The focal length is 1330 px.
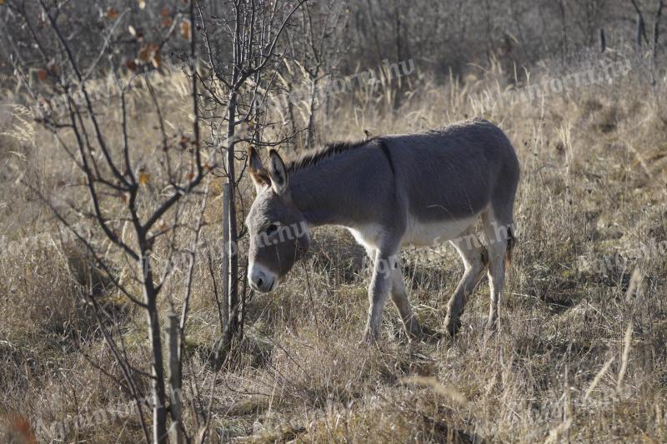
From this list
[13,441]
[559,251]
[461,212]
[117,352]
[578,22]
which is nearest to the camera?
[117,352]

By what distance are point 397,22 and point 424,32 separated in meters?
3.20

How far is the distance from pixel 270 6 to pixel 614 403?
433cm

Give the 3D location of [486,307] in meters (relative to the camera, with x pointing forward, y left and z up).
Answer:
(11.10, -1.28, -0.72)

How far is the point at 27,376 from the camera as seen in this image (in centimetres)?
861

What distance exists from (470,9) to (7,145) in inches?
672

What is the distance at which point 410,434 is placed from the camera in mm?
6621

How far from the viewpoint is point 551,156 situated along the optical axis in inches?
623

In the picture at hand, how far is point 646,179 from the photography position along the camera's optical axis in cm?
1487

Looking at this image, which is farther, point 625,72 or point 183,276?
point 625,72

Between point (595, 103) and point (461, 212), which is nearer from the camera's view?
point (461, 212)

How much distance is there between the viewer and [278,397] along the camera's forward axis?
8.16 metres

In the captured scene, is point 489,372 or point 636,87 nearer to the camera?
point 489,372

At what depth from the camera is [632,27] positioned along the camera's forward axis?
30469 millimetres

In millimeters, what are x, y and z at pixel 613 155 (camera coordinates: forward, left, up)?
(16328, -3434, 819)

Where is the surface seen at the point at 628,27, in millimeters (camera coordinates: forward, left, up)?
(30734, -6810, 4508)

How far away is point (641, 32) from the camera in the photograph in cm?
2512

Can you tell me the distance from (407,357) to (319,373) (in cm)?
109

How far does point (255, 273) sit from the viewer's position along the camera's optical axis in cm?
836

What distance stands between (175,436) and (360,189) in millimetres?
3836

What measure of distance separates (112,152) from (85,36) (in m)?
11.9

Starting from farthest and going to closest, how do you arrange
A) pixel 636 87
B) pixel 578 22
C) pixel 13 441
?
pixel 578 22 > pixel 636 87 > pixel 13 441

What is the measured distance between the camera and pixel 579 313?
32.7 ft
